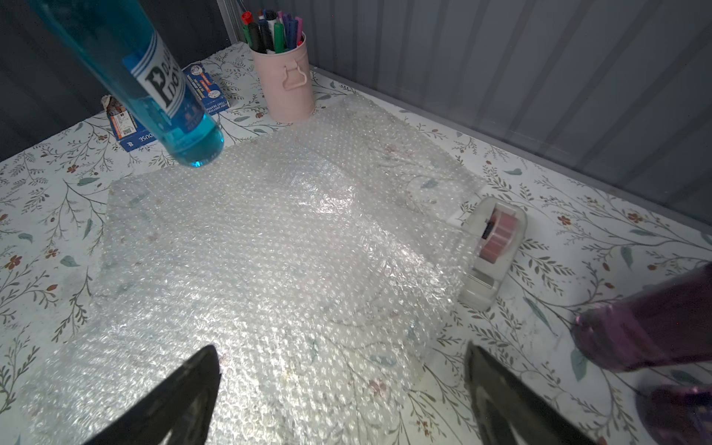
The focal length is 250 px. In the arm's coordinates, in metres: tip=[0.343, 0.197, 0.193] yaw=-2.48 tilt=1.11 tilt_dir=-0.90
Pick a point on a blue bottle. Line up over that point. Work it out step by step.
Blue bottle: at (107, 30)
Where the gripper would land: (348, 398)
Gap right in the picture ~ -0.145 m
Gap up in the picture ~ 0.156 m
Picture right, in the arm's axes = (cos(yaw), sin(yaw)) = (cos(-2.48), sin(-2.48)) = (-0.789, -0.614)
Picture up, in the arm's axes = (-sin(yaw), cos(yaw)) = (0.614, -0.789)
Move = gap right * picture right + gap up * picture up = -0.145 * (-0.789, -0.614) + 0.156 * (0.614, -0.789) = (0.210, -0.034) m
Goal = tip + move = (0.343, 0.197) + (0.210, -0.034) = (0.553, 0.163) m
Distance to move = sqrt(0.210**2 + (-0.034)**2) = 0.213 m
Lined up before the move (within 0.02 m)? 0.213 >= 0.02, so no
